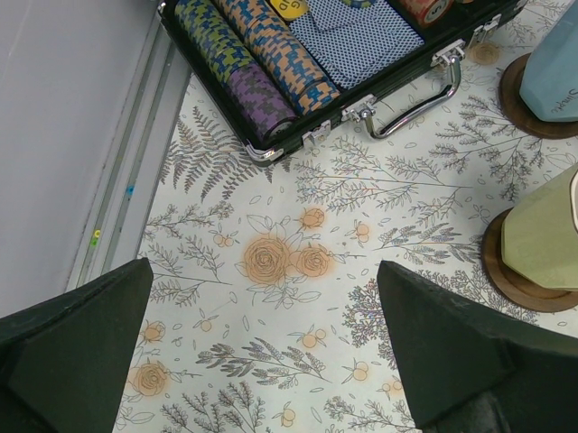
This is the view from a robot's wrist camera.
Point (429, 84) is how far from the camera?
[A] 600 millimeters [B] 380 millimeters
[B]
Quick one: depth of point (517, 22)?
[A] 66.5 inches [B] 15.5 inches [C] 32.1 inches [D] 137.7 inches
[B]
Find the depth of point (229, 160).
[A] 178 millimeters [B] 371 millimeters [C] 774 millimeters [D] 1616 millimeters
[B]
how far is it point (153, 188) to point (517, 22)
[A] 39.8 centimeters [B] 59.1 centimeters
[A]
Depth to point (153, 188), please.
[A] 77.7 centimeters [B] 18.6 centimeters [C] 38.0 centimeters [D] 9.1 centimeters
[C]
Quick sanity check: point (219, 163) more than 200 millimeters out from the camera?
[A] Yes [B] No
[A]
